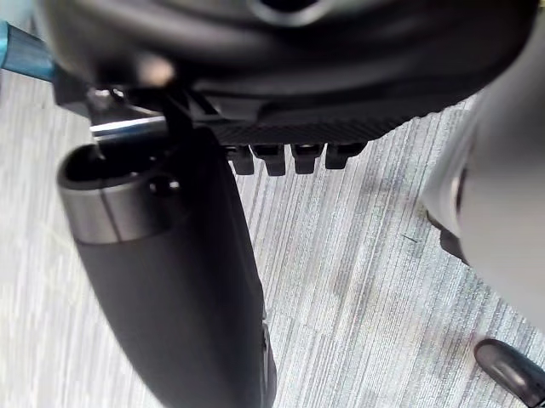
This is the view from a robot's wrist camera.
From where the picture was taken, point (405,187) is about 533 mm away.
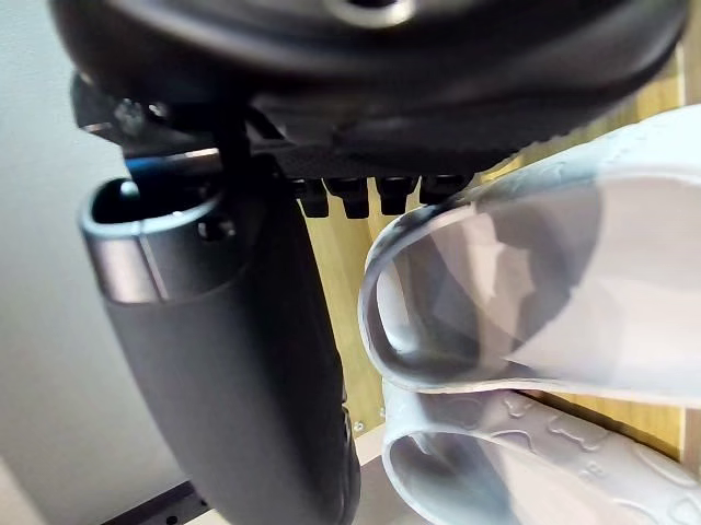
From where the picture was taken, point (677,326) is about 98 mm away.
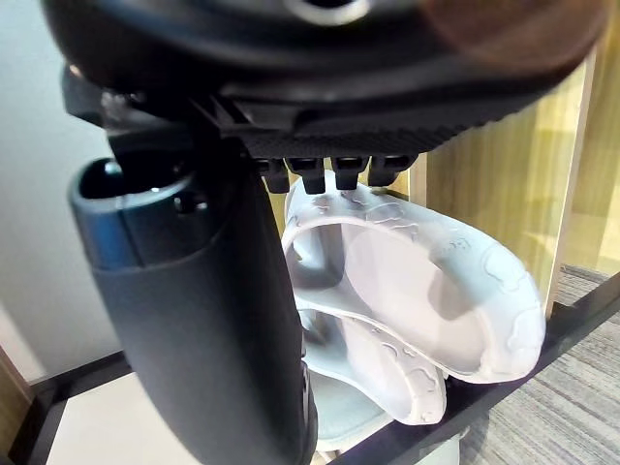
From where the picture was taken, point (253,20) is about 40 mm away.
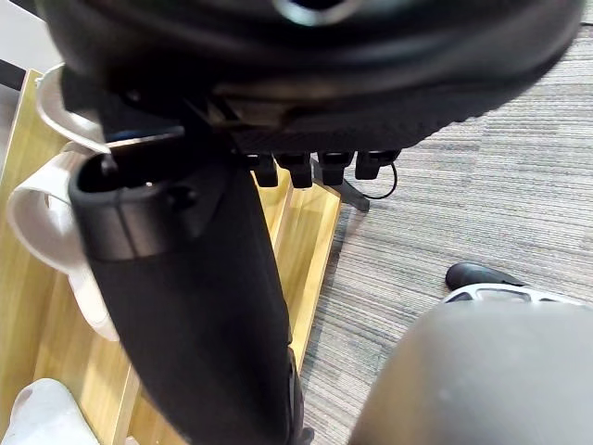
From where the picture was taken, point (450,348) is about 132 mm away.
